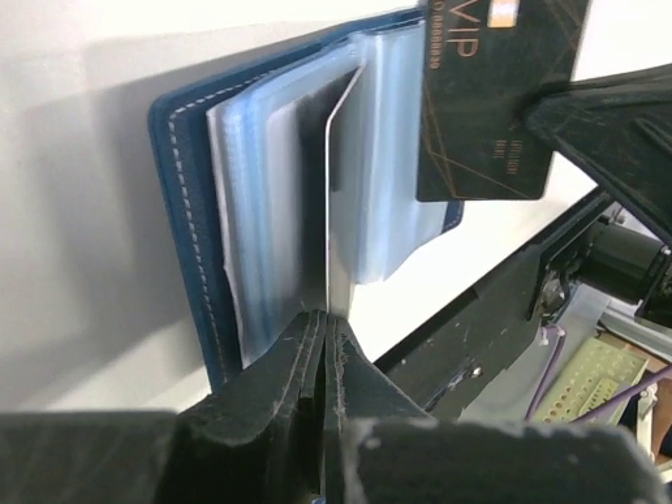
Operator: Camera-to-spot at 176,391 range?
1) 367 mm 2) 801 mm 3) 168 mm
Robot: 3
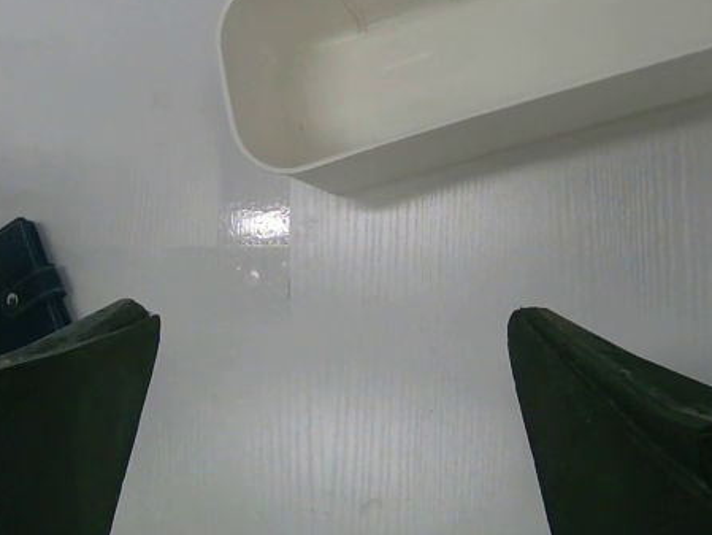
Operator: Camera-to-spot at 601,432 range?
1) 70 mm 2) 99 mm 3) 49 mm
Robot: 2
